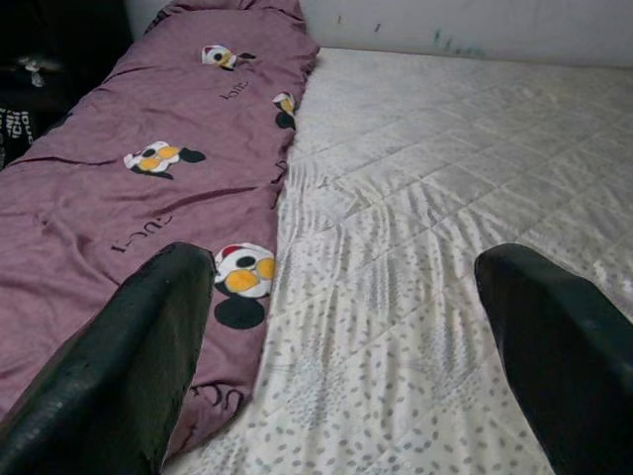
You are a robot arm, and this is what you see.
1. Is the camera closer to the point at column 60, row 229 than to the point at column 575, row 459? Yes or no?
No.
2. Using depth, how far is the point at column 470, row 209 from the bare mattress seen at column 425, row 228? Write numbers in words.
Ninety-nine millimetres.
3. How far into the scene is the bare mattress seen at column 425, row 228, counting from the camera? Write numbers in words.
Six hundred thirteen millimetres.
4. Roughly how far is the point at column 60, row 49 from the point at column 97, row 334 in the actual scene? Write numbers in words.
One thousand two hundred thirty-five millimetres.
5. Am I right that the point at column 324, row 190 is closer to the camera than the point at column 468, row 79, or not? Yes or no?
Yes.
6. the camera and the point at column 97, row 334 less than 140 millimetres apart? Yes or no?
Yes.
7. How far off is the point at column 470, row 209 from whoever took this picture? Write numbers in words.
Six hundred fifty-five millimetres.
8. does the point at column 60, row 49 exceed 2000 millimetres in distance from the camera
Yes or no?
No.
